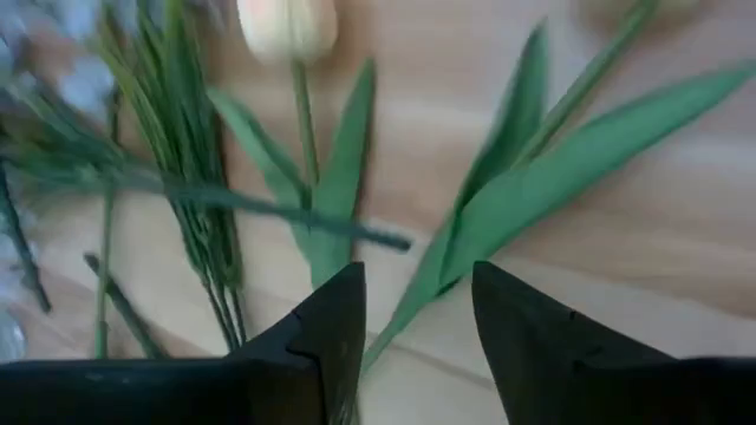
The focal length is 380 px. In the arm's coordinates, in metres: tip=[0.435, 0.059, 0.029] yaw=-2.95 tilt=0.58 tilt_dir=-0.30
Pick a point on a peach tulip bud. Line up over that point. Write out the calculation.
Peach tulip bud: pixel (289, 27)
Going straight down, the gripper lands at: (443, 266)
Error right in the image ≈ -0.049 m
Error up in the image ≈ 0.080 m
Image right, in the arm's axes = (cos(yaw), sin(yaw)) = (cos(-2.95), sin(-2.95)) = (-0.982, -0.190)
Image up, in the arm's axes = (-sin(yaw), cos(yaw)) = (0.190, -0.982)
Move = error right · image right + error up · image up = -0.049 · (-0.982, -0.190) + 0.080 · (0.190, -0.982) = (0.063, -0.069) m
New position = tip + move = (0.435, 0.059) + (0.063, -0.069) = (0.498, -0.010) m
Length of the move = √(0.063² + (-0.069)²) = 0.093 m
Lined up before moving (within 0.02 m)? 0.093 ≥ 0.02, so no
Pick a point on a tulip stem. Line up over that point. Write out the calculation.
Tulip stem: pixel (298, 66)
Going straight down, the gripper lands at: (443, 266)
Error right in the image ≈ -0.056 m
Error up in the image ≈ 0.071 m
Image right, in the arm's axes = (cos(yaw), sin(yaw)) = (cos(-2.95), sin(-2.95)) = (-0.982, -0.190)
Image up, in the arm's axes = (-sin(yaw), cos(yaw)) = (0.190, -0.982)
Move = error right · image right + error up · image up = -0.056 · (-0.982, -0.190) + 0.071 · (0.190, -0.982) = (0.068, -0.059) m
New position = tip + move = (0.435, 0.059) + (0.068, -0.059) = (0.503, 0.000) m
Length of the move = √(0.068² + (-0.059)²) = 0.090 m
Lined up before moving (within 0.02 m)? 0.090 ≥ 0.02, so no
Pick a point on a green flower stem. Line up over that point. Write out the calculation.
Green flower stem: pixel (30, 265)
Going straight down, the gripper lands at: (443, 266)
Error right in the image ≈ -0.324 m
Error up in the image ≈ -0.036 m
Image right, in the arm's axes = (cos(yaw), sin(yaw)) = (cos(-2.95), sin(-2.95)) = (-0.982, -0.190)
Image up, in the arm's axes = (-sin(yaw), cos(yaw)) = (0.190, -0.982)
Move = error right · image right + error up · image up = -0.324 · (-0.982, -0.190) + (-0.036) · (0.190, -0.982) = (0.311, 0.097) m
New position = tip + move = (0.435, 0.059) + (0.311, 0.097) = (0.746, 0.156) m
Length of the move = √(0.311² + 0.097²) = 0.326 m
Lined up before moving (within 0.02 m)? 0.326 ≥ 0.02, so no
